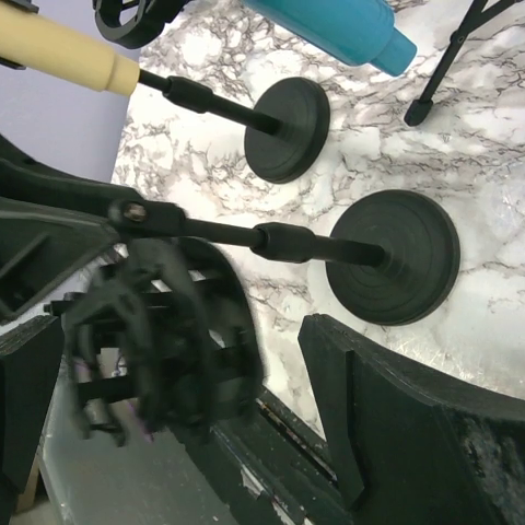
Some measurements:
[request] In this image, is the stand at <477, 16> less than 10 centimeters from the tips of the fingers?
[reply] no
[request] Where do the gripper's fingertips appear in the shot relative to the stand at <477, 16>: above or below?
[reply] below
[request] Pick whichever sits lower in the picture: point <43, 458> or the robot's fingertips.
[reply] point <43, 458>
